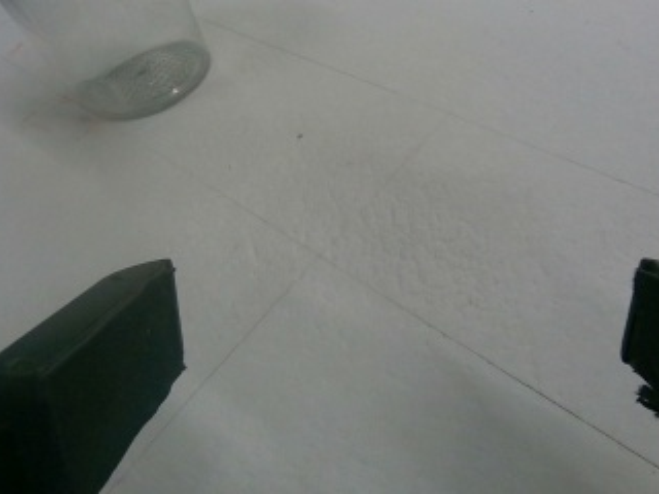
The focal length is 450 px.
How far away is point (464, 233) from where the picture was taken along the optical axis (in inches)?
6.51

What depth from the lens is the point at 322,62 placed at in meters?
0.238

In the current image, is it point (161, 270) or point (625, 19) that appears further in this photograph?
point (625, 19)

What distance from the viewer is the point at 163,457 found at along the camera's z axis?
0.140 meters

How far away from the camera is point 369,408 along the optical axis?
0.137 metres

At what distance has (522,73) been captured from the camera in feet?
0.689

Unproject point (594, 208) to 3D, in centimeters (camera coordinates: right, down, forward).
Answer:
(10.0, -1.4, 16.2)

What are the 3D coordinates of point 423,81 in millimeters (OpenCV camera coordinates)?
(46, -82, 217)

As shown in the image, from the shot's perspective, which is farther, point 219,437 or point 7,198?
point 7,198

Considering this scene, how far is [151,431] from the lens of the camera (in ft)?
0.474

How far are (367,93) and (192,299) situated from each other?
0.417 feet

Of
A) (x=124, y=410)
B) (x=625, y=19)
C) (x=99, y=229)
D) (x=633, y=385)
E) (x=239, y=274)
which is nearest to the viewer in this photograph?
(x=124, y=410)

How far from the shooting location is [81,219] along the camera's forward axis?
0.663 feet

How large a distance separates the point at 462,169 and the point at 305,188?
0.216 ft

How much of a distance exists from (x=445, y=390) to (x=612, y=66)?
17.7 cm

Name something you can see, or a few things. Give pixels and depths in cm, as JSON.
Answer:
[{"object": "jar", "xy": [120, 52], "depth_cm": 21.8}]

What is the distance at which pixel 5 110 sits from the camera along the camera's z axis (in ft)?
0.843

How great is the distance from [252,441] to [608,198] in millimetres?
154
